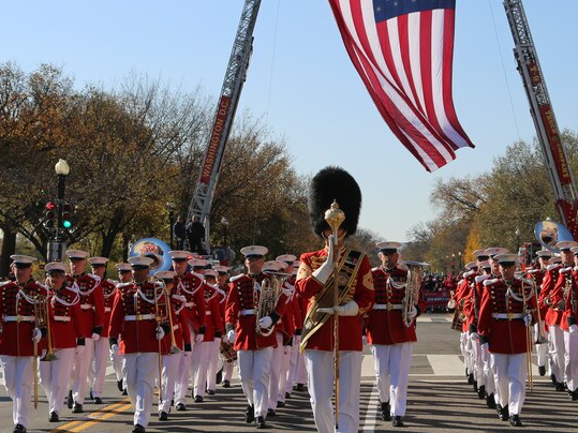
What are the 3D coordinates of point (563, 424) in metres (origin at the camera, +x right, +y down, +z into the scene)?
(3.26, 2.48, 13.29)

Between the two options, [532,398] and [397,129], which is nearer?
[532,398]

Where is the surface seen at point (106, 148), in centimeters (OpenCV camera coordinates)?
(-873, -328, 5465)

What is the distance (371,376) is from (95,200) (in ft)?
109

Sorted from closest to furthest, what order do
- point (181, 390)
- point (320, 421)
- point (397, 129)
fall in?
point (320, 421) < point (181, 390) < point (397, 129)

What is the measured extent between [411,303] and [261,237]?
6157 centimetres

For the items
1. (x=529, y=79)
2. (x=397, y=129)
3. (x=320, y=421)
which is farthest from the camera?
(x=529, y=79)

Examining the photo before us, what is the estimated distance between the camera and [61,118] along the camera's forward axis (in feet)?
195

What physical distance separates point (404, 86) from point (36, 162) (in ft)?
99.1

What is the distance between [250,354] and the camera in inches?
548

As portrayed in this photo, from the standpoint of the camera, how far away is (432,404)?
15662 millimetres

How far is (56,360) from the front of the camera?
14281 mm

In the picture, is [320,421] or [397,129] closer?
[320,421]

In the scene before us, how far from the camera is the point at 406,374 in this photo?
13.5 m

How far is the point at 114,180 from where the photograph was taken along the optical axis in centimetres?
5172

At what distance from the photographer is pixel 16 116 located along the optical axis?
59158mm

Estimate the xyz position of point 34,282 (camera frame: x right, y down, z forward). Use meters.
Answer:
(-3.12, 0.81, 14.06)

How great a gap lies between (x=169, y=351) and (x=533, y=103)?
1506 inches

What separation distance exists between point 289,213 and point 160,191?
24374 millimetres

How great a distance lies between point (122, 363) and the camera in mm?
17367

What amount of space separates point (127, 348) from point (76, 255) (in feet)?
7.40

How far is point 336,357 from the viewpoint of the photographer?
9.73m
